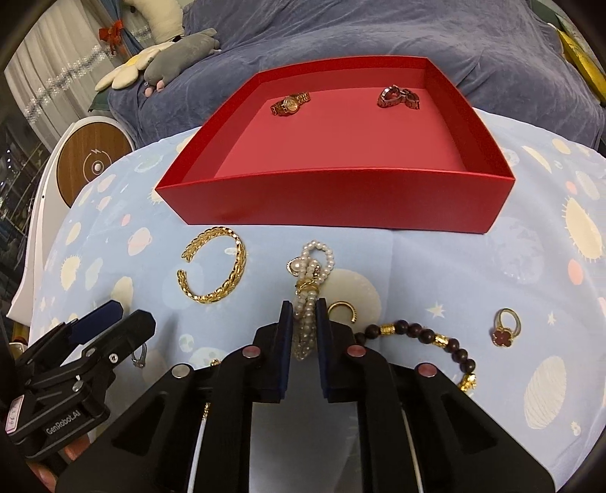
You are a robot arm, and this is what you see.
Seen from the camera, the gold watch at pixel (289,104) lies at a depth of 24.5 centimetres.
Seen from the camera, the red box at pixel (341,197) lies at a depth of 12.6 centimetres.
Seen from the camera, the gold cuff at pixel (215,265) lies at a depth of 16.2 centimetres.
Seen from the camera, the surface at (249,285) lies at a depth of 14.7 centimetres.
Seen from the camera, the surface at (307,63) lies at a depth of 24.1 centimetres.
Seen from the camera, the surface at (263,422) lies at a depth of 10.0 centimetres.
